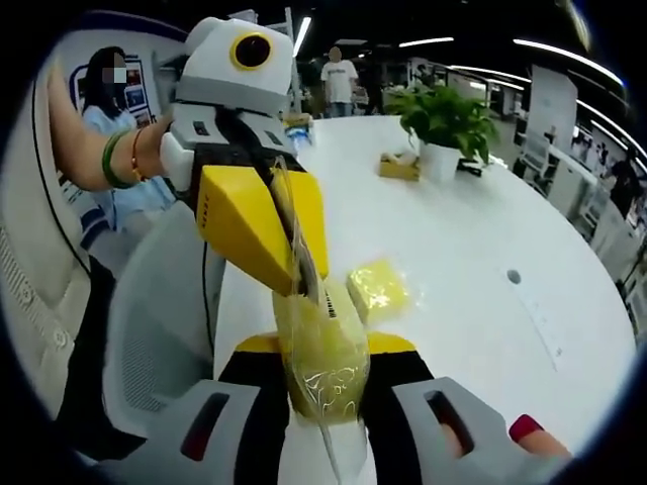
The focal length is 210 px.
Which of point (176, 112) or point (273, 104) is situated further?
point (273, 104)

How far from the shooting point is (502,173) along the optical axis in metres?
0.70

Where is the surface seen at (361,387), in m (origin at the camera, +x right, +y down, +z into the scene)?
(0.014, 0.057, 0.066)

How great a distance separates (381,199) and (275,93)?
487mm

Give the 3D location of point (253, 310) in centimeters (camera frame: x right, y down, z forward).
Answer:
(-12.6, 12.6, 34.5)

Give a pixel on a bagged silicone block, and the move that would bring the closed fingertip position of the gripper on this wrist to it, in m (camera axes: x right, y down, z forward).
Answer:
(324, 354), offset (-0.012, -0.016, -0.062)

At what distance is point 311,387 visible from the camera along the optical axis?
64mm

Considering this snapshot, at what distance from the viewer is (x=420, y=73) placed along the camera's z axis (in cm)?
367.4

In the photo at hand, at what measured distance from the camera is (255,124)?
0.11m

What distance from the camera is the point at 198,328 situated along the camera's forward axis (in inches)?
12.32

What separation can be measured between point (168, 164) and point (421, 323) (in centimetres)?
35.9

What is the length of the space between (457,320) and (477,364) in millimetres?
87

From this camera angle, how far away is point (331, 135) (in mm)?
1117

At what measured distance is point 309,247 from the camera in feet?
0.21

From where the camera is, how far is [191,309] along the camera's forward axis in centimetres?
32.1

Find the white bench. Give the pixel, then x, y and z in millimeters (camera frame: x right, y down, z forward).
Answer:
(485,253), at (363, 33, 385)

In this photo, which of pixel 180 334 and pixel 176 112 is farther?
pixel 180 334

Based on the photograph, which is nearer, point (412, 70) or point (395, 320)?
point (395, 320)

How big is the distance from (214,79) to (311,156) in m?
0.83
